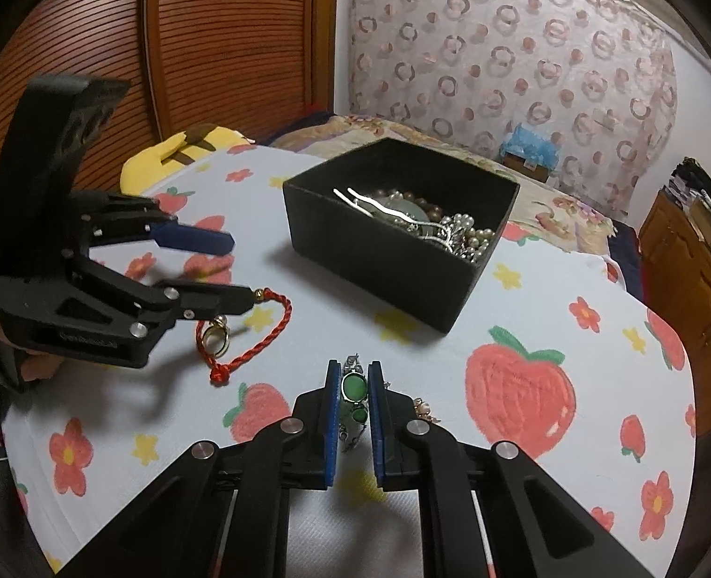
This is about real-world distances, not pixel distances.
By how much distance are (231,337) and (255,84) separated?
109.7 centimetres

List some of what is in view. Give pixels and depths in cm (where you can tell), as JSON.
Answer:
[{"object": "black box", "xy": [384, 260], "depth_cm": 15.9}, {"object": "gold pearl ring", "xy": [213, 342]}, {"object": "red braided bracelet", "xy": [258, 344]}]

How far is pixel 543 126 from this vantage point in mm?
1344

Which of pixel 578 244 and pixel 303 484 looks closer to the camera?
pixel 303 484

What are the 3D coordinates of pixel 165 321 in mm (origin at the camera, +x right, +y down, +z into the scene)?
(-81, 13, 103)

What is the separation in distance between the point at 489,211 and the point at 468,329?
4.33 inches

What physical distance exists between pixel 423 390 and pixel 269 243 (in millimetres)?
157

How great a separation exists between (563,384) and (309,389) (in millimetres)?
154

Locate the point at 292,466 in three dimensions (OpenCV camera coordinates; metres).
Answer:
(-0.017, 0.047, 0.065)

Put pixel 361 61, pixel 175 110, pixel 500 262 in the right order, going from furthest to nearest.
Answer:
pixel 361 61 > pixel 175 110 > pixel 500 262

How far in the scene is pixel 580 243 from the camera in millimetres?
752

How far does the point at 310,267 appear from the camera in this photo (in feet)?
0.660

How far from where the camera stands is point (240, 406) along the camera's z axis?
13.2 cm

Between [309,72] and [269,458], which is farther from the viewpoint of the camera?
[309,72]

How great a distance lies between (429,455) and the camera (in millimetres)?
65

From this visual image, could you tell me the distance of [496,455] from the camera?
61 mm

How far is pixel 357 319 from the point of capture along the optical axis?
171mm

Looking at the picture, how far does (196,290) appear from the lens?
0.125m
